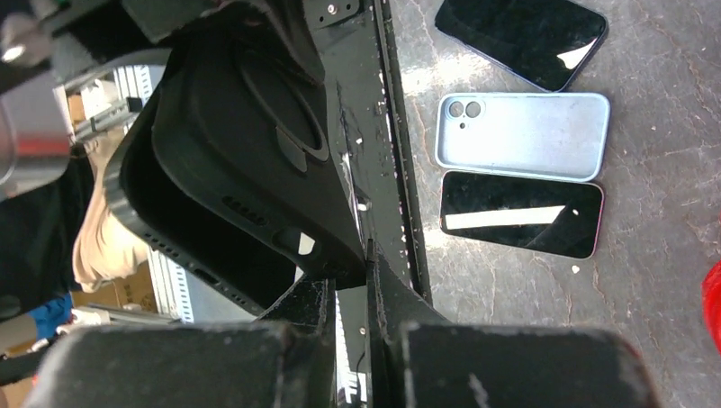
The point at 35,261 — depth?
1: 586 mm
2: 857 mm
2
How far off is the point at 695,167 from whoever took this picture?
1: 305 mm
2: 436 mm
1
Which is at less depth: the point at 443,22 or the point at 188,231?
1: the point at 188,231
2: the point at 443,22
1
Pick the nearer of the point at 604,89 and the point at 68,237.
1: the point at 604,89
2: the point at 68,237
1
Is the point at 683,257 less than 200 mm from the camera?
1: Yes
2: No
2
